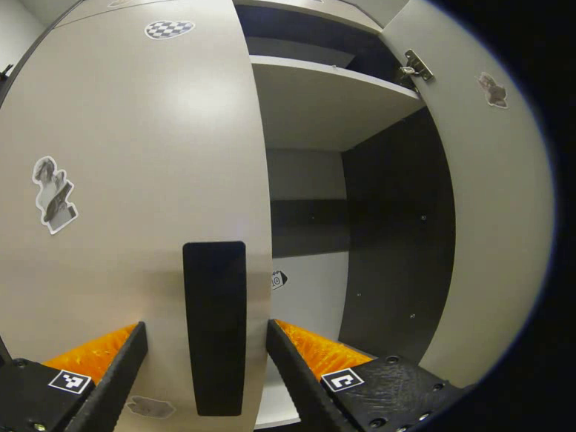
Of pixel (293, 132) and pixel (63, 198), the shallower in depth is pixel (63, 198).
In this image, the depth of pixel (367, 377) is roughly 7.0 cm.
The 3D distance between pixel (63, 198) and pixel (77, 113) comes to 7.3 cm.
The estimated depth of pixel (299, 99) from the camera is 25.5 cm.
